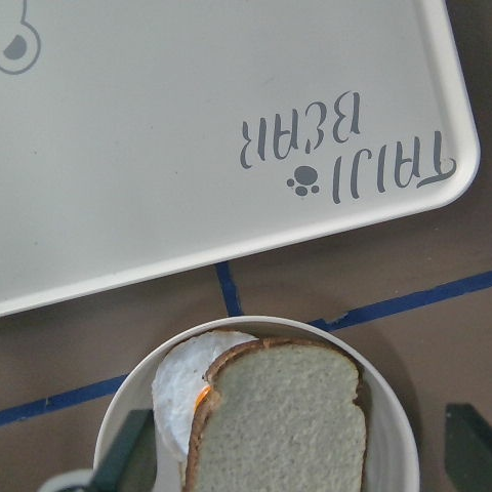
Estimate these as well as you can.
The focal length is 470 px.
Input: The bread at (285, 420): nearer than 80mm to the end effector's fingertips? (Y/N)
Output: N
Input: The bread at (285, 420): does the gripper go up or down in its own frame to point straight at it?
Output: down
